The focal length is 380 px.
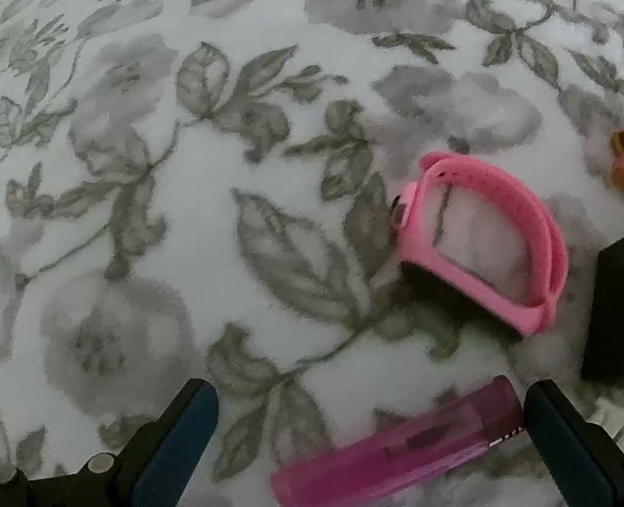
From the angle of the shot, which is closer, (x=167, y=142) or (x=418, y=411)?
(x=418, y=411)

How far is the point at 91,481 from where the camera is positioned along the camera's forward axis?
0.062 meters

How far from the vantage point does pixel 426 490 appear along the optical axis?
10.0 cm

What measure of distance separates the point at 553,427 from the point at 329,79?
0.146m

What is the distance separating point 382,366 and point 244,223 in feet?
0.215

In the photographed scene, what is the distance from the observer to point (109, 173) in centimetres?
14.3

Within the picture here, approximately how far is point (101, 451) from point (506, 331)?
5.91 inches

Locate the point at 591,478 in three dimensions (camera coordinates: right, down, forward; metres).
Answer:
(0.059, 0.049, 0.056)

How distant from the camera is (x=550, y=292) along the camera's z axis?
3.95 inches

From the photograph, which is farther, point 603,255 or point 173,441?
point 603,255

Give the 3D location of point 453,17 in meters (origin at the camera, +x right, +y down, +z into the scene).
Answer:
(0.064, -0.117, 0.152)

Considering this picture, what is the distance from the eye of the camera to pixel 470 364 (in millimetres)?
110

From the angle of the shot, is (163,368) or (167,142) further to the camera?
(167,142)

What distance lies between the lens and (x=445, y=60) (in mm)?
145

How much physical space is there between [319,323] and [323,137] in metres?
0.068

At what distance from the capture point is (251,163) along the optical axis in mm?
137

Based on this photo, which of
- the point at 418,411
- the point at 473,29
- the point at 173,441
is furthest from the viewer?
the point at 473,29

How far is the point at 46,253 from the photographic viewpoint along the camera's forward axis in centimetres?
13.7

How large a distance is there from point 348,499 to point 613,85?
21.8 centimetres

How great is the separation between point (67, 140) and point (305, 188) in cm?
12.4

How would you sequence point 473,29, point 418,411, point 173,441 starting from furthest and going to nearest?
point 473,29 → point 418,411 → point 173,441

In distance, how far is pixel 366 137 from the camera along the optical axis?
0.446 feet

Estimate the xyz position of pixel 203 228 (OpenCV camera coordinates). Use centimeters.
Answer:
(-3.8, -0.9, 13.1)
